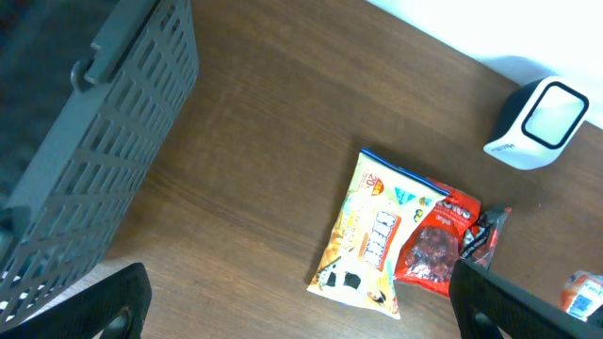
If one sentence says the grey basket at (x=80, y=145) is not left of centre and another says the grey basket at (x=80, y=145) is not right of centre, which sentence is correct, the second or the first? the second
In a list sorted by increasing x-coordinate, would an object exactly at the image centre come before or after the snack bag at (x=392, y=197)? before
If the arm reached for the image centre instead of the packet at (x=580, y=302), which way would it need to shift to reach the packet at (x=580, y=302), left or right? right
